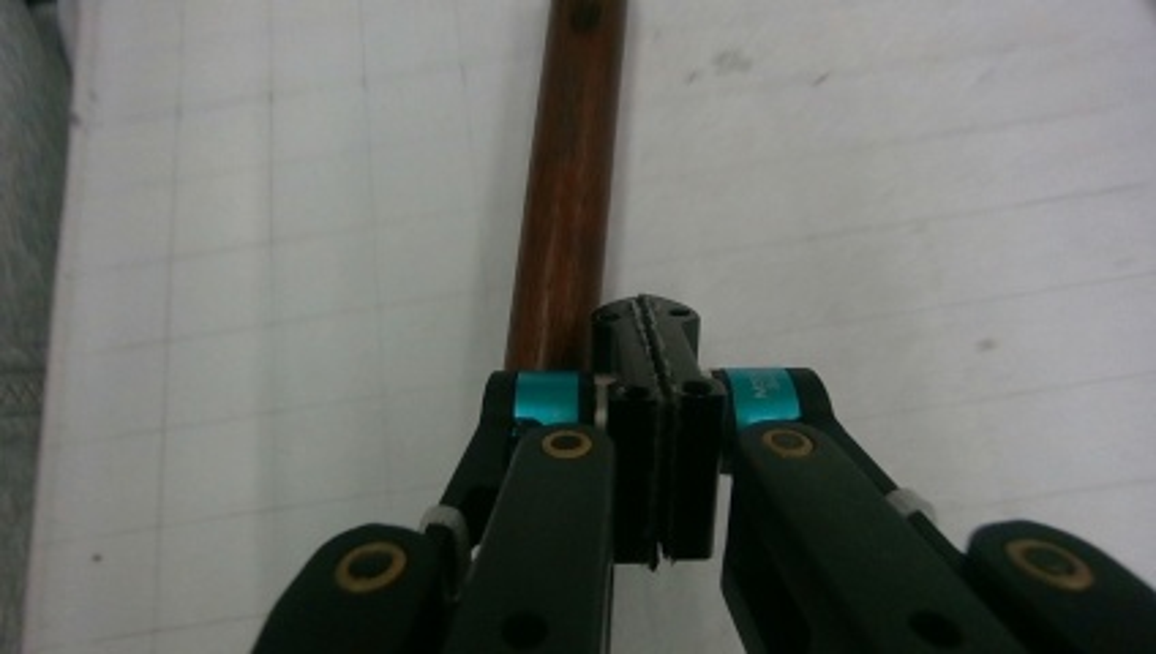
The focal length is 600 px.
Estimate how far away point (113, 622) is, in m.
0.12
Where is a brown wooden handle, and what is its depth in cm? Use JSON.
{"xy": [571, 159], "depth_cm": 11.7}
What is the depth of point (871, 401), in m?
0.12
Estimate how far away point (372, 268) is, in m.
0.13
